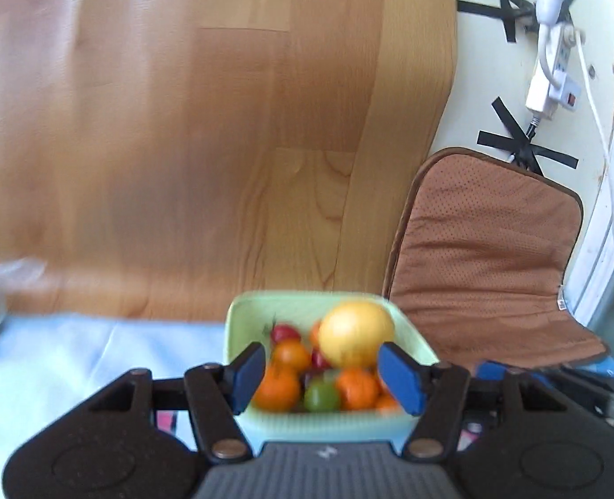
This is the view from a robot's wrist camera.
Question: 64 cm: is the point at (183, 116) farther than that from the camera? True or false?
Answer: False

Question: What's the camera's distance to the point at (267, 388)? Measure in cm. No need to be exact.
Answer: 24

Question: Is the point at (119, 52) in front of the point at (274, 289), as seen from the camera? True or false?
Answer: True

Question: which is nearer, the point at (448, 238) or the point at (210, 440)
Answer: point at (210, 440)

